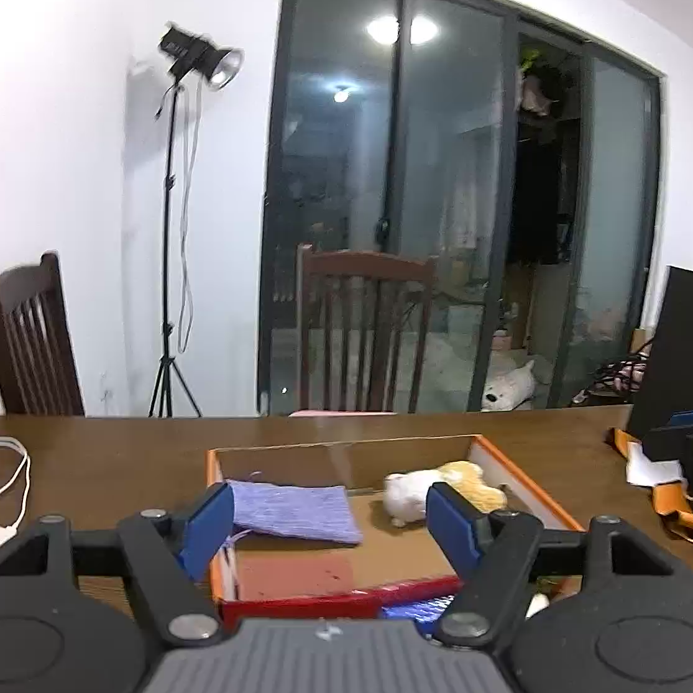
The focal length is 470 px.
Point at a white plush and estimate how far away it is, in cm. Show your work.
Pixel: (403, 488)
Endpoints: (411, 472), (416, 521)
Apparent size = sqrt((416 - 411)^2 + (521 - 472)^2) = 49 px
Physical size: about 5.3 cm
Distance from the camera = focal length * physical size / apparent size = 470 * 5.3 / 49 = 50.8 cm
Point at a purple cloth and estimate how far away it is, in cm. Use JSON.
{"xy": [317, 513], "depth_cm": 47.0}
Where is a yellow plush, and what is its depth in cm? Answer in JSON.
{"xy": [486, 494], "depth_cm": 46.6}
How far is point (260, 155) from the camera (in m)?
1.73
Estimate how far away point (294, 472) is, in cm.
51.8
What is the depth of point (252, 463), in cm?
50.1
